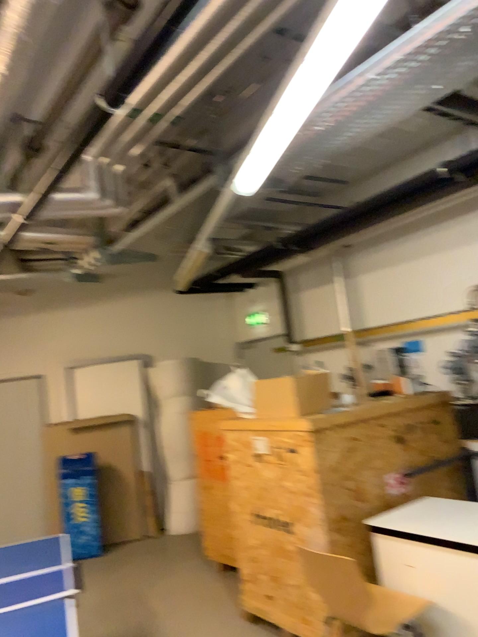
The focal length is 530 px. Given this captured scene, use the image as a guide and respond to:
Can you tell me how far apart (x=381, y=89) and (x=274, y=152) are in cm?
70

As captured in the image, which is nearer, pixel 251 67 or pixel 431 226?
pixel 251 67

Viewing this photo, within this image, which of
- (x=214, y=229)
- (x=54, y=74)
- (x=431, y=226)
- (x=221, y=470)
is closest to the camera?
(x=54, y=74)

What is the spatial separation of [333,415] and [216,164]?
7.92 ft

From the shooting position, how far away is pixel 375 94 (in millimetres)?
2557

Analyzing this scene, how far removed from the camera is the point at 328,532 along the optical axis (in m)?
3.19

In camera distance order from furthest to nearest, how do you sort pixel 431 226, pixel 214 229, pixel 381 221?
1. pixel 431 226
2. pixel 381 221
3. pixel 214 229

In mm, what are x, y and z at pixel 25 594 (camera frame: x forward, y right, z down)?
(2455, -987, 1313)

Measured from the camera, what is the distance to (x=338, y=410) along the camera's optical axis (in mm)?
3369

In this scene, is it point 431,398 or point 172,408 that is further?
point 172,408

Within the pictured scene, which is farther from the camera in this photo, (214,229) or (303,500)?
(214,229)

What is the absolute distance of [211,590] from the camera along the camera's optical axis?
418cm

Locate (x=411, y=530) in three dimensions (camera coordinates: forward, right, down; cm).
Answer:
(264, 86, 109)

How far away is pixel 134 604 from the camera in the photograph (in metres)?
4.10

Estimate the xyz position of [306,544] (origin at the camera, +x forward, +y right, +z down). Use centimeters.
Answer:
(326, 42, 144)

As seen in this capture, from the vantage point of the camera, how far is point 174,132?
3568mm

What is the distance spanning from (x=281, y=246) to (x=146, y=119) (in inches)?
71.9

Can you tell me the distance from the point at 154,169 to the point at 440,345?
9.39 feet

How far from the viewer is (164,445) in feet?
16.3

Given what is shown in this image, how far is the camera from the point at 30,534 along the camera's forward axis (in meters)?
4.09

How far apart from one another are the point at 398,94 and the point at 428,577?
2.40 metres

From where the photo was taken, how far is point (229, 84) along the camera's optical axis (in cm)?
300

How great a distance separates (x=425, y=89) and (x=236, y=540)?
291 cm
